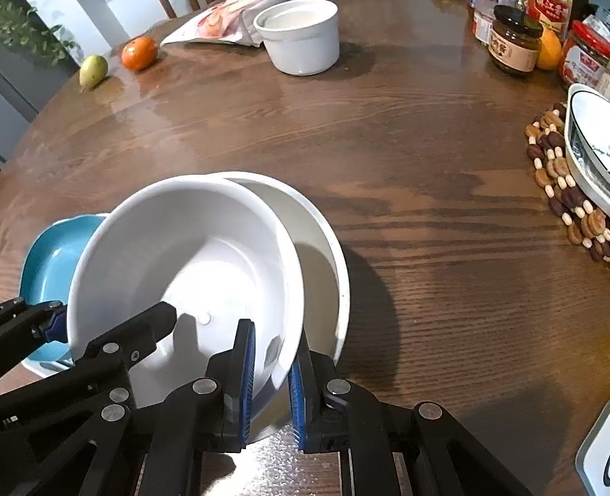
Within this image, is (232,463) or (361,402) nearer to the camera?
(361,402)

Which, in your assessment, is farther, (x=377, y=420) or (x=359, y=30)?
(x=359, y=30)

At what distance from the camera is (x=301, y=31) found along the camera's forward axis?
217 millimetres

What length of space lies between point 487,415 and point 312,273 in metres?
0.140

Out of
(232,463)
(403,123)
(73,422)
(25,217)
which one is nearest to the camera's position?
(73,422)

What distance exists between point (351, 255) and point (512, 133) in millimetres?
193

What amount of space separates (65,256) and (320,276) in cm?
24.2

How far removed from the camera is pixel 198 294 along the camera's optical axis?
0.512 feet

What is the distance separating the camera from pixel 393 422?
0.071 metres

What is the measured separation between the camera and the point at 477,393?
0.143m

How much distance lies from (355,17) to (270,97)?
20.9 cm

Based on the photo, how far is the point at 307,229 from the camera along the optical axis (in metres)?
0.146

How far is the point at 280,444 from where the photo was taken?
0.490 feet

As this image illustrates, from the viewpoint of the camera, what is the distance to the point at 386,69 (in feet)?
0.861

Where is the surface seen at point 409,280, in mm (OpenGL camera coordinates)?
(65, -20, -178)

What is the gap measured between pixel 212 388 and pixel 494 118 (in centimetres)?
29.3

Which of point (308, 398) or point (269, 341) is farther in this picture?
point (269, 341)

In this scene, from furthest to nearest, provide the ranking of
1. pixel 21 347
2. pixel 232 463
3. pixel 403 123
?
pixel 403 123 > pixel 232 463 > pixel 21 347

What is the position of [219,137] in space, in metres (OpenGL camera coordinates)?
(-0.077, 0.103, -0.258)

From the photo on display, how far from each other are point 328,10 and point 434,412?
32.7cm

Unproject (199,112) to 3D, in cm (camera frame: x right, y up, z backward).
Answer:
(-10.8, 14.5, -28.2)

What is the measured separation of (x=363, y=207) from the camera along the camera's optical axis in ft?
0.667

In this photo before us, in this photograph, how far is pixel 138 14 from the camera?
96.6cm
